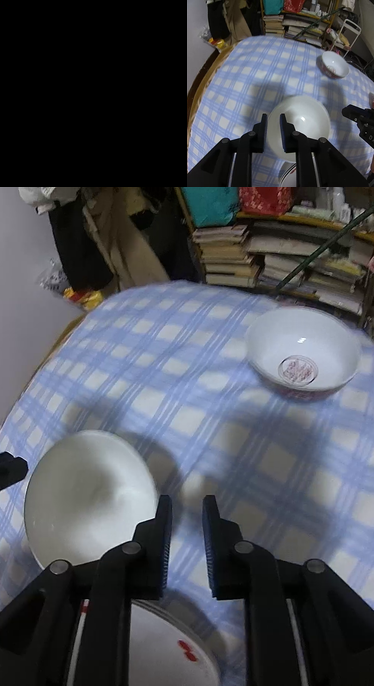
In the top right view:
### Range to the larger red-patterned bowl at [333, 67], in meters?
It's 0.294 m away.

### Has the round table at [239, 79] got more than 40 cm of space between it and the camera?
No

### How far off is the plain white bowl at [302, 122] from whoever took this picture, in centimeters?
19.1 cm or so.

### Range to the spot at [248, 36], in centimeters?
Close to 76.7 cm.

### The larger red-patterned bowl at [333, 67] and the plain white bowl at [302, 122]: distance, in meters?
They're about 0.254 m apart.

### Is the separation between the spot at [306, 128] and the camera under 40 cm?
Yes

